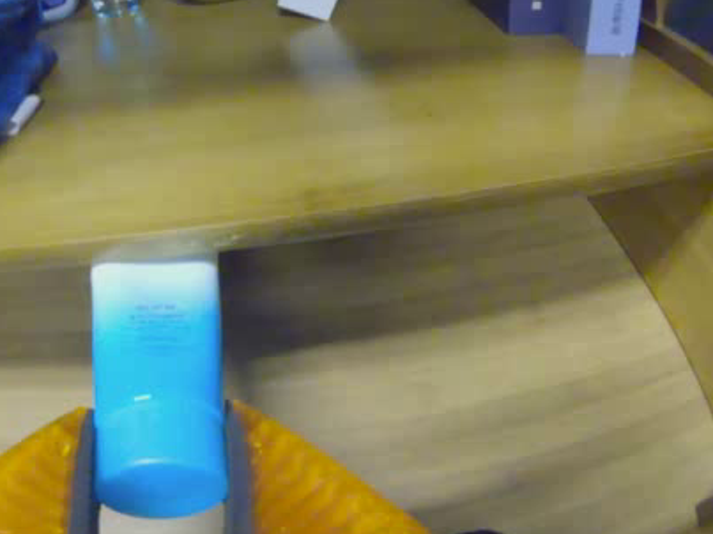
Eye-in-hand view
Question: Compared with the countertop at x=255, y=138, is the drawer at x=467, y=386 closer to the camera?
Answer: No

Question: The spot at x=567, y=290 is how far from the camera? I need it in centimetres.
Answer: Close to 32.7 cm.

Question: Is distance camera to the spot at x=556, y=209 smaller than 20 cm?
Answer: No

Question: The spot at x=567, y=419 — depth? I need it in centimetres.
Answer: Looks like 26.5 cm.

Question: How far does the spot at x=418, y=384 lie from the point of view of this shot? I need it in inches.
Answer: I'd say 11.0 in.

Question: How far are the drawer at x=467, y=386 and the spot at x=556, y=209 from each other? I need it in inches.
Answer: Around 6.7 in.

